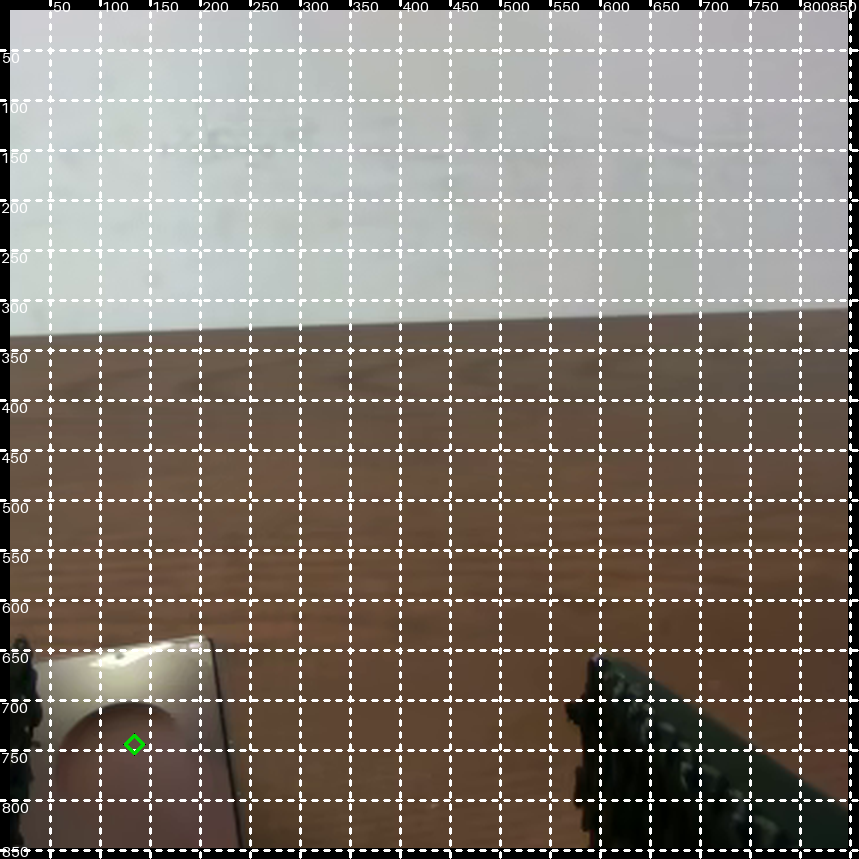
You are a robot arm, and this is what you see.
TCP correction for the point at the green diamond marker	Left by 7.1 centimeters and down by 15.9 centimeters.
